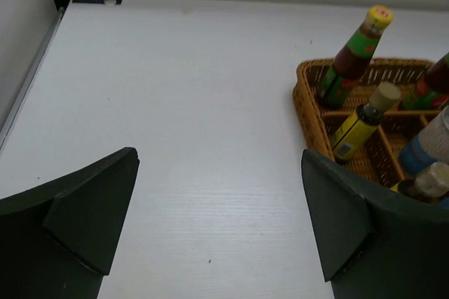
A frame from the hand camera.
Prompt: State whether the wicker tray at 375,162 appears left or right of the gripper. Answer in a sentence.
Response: Relative to the end effector, the wicker tray falls on the right.

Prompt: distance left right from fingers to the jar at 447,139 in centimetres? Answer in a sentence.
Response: The side offset from the fingertips to the jar at 447,139 works out to 27.1 centimetres right.

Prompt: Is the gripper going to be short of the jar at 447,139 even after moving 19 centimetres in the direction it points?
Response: no

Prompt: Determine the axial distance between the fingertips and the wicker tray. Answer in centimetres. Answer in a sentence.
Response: Moving straight along its axis, the tool tip reaches the level of the wicker tray after 16.6 centimetres.

